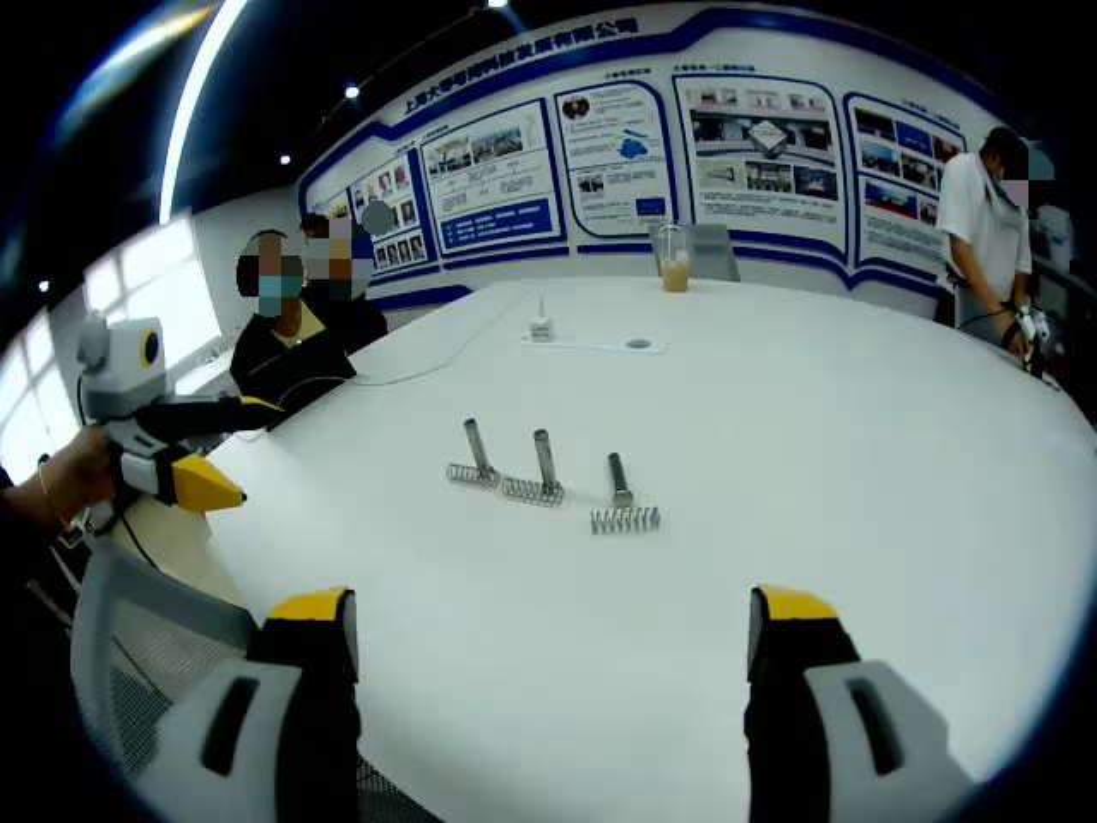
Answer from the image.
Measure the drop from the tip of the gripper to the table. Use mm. 93 millimetres.
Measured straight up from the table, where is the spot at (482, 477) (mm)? 0 millimetres.
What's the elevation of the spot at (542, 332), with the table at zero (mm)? 22 millimetres.
